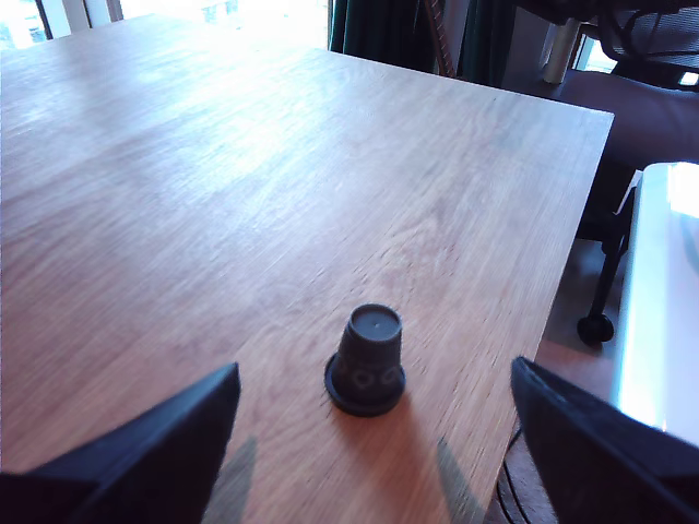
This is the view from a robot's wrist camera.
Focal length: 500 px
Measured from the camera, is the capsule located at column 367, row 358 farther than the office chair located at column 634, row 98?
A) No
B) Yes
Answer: A
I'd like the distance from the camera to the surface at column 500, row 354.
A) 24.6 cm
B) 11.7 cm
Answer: A
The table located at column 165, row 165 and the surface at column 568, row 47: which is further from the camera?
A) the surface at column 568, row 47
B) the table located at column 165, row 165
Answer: A
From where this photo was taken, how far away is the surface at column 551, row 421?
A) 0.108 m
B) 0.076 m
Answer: A
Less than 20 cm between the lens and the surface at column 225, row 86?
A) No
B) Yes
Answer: A
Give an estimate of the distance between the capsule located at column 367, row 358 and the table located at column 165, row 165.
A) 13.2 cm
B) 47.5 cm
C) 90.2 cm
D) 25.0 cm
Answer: D
